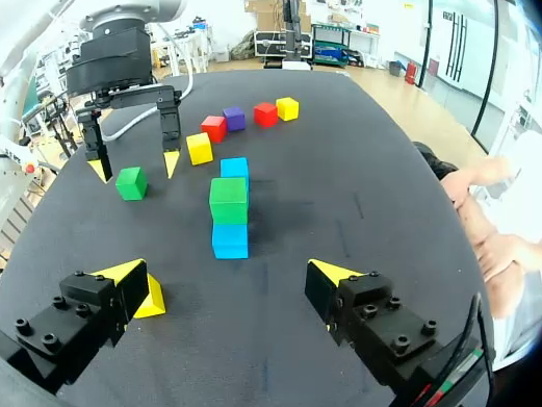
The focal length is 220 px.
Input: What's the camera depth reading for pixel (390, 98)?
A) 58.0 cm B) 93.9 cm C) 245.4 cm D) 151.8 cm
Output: C
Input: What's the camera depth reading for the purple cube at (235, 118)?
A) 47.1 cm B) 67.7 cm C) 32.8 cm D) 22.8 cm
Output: C
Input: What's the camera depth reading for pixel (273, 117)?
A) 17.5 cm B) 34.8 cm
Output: B
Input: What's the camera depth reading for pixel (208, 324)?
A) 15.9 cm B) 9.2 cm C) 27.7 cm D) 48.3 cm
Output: A
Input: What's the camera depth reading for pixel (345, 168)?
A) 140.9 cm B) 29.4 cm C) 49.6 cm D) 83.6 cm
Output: B
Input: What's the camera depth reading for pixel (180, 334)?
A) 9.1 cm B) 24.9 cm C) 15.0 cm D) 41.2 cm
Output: C
